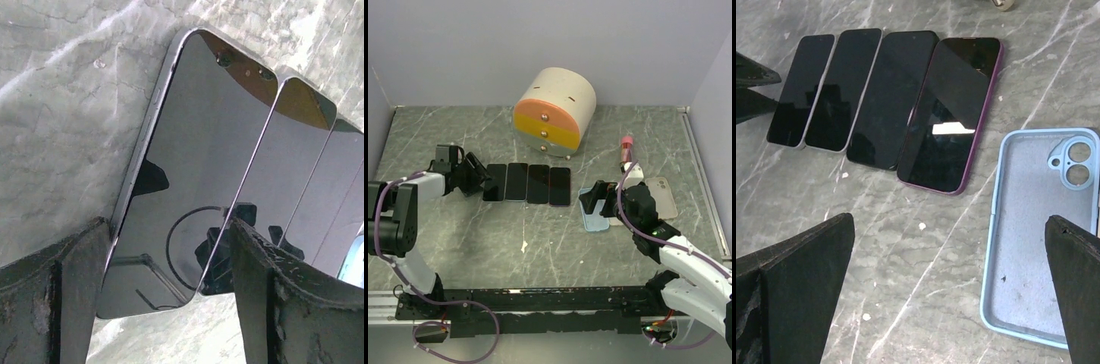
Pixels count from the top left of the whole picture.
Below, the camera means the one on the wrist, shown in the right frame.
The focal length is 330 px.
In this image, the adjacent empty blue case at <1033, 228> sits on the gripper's right.
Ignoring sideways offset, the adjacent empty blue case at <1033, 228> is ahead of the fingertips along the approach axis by 5 centimetres.
